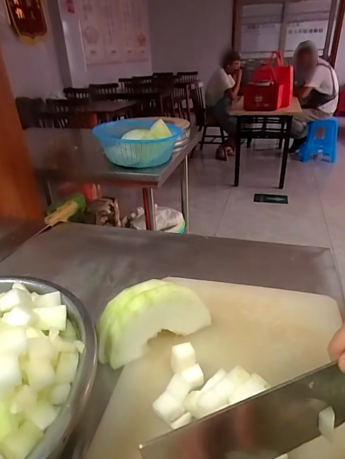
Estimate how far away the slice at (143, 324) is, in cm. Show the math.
Edge pixels: (98, 360), (208, 308)
Physical span ≈ 18.4 cm
Span in the image = sqrt((208 - 98)^2 + (360 - 308)^2) = 122 px
Focal length ≈ 320 px
Depth = focal length * physical span / span in the image = 320 * 18.4 / 122 = 48.3 cm
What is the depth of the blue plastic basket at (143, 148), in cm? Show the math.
Edge pixels: (93, 133), (182, 133)
Physical span ≈ 38.7 cm
Span in the image = 182 - 93 = 89 px
Depth = focal length * physical span / span in the image = 320 * 38.7 / 89 = 139.1 cm
